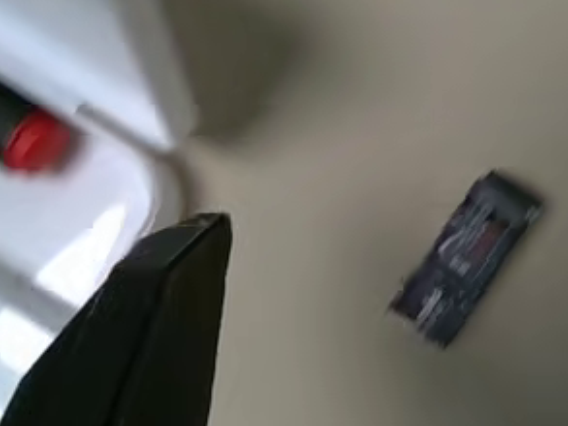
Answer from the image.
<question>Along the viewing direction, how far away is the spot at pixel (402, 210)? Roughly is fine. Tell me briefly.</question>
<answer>Estimated at 19 cm.</answer>
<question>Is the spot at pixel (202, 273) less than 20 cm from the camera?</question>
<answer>Yes</answer>
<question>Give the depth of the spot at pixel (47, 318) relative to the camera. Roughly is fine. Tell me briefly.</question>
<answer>Roughly 20 cm from the viewpoint.</answer>
